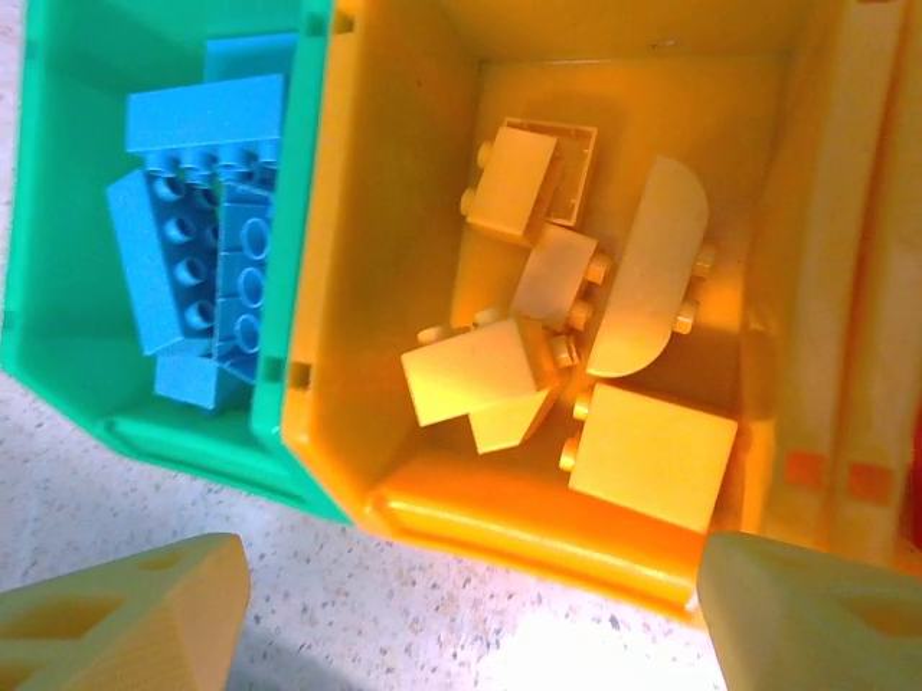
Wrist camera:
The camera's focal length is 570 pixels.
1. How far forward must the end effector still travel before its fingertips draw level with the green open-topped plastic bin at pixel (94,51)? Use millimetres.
About 148mm
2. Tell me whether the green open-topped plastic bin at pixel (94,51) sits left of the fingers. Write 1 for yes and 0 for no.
1
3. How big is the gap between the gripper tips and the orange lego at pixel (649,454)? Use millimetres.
About 79mm
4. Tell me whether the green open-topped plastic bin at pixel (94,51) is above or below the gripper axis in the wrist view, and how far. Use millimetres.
80mm up
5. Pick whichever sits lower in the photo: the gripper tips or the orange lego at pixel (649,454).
The gripper tips
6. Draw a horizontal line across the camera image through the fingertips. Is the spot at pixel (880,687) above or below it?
Below
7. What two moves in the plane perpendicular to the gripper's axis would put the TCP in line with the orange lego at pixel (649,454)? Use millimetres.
49mm right; 21mm down
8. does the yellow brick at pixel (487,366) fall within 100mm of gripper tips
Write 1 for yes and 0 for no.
1
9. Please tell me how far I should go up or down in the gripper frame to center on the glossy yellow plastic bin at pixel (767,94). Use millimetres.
67mm up
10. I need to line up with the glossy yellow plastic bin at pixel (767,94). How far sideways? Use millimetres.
91mm right
